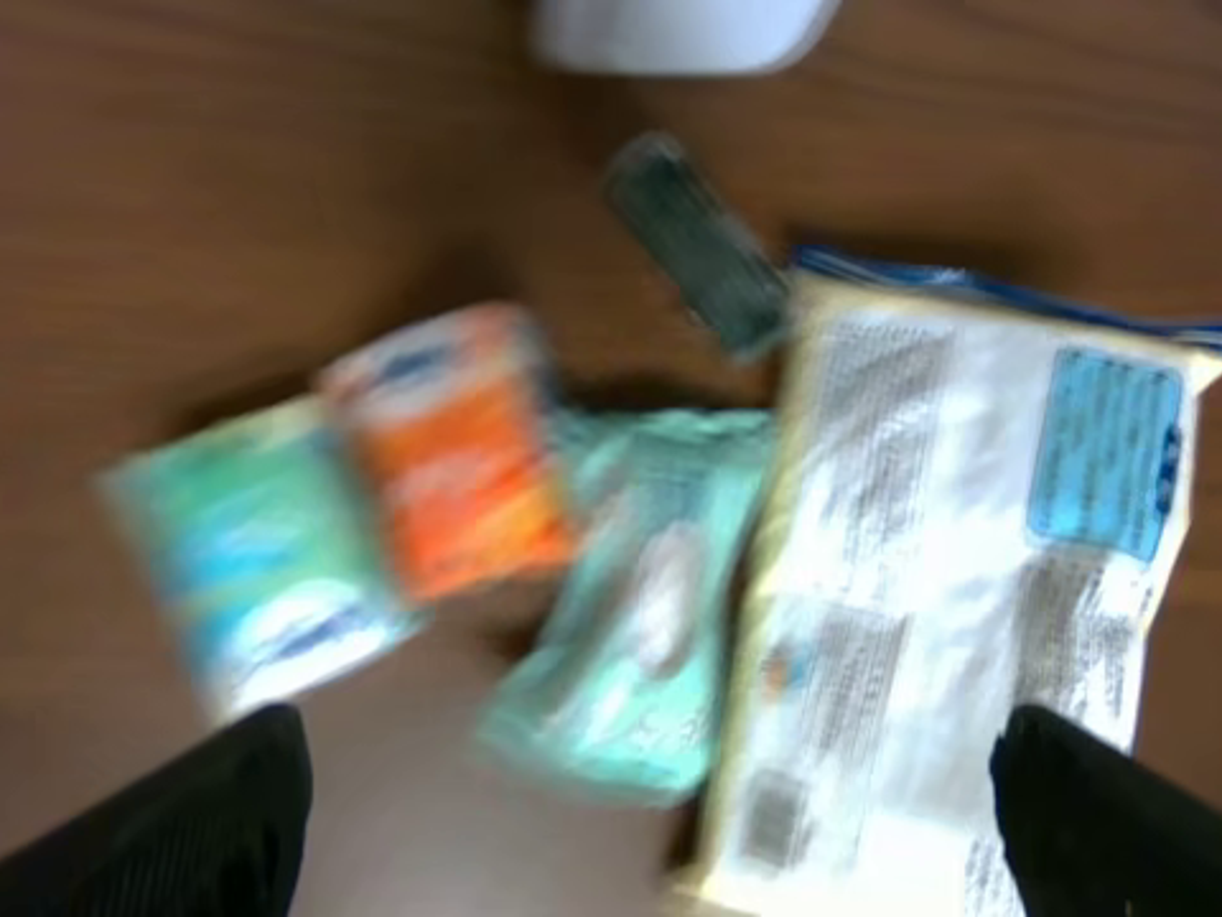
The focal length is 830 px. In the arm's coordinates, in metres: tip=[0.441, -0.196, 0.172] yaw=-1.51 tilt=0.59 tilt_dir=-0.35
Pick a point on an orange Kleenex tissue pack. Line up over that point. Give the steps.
Orange Kleenex tissue pack: at (431, 393)
Going straight down, the gripper lands at: (497, 608)
Gap right in the picture ≈ -0.023 m
Gap up in the picture ≈ 0.062 m
Picture right, in the arm's axes = (cos(yaw), sin(yaw)) = (cos(-1.51), sin(-1.51)) = (0.061, -0.998)
Picture up, in the arm's axes = (-sin(yaw), cos(yaw)) = (0.998, 0.061)
Move = gap right × picture right + gap up × picture up = -0.023 × (0.061, -0.998) + 0.062 × (0.998, 0.061) = (0.060, 0.027) m
Target = tip + move = (0.441, -0.196) + (0.060, 0.027) = (0.501, -0.169) m
Distance to move = √(0.060² + 0.027²) = 0.066 m
Lined up already (within 0.02 m)? 0.066 ≥ 0.02, so no
